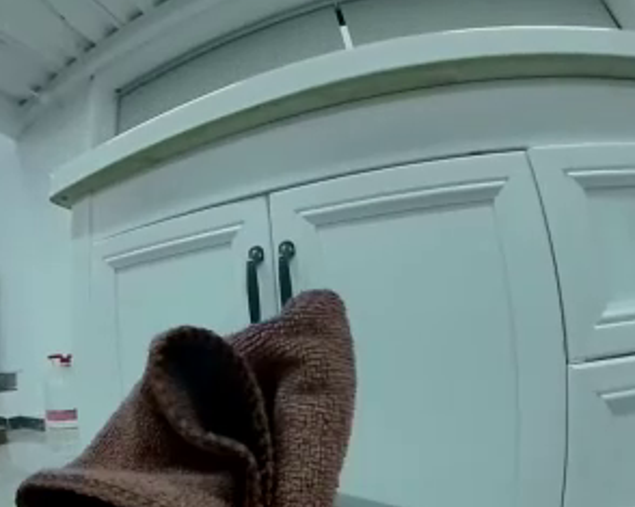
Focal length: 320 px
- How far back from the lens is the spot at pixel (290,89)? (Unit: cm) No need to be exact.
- I'd say 37 centimeters.
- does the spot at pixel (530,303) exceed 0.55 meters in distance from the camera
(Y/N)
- N.
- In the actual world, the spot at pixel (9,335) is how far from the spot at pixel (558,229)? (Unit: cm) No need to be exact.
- Roughly 325 centimeters.
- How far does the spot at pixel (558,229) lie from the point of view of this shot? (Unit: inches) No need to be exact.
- Roughly 12 inches.
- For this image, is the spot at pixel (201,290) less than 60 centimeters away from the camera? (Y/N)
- Y.
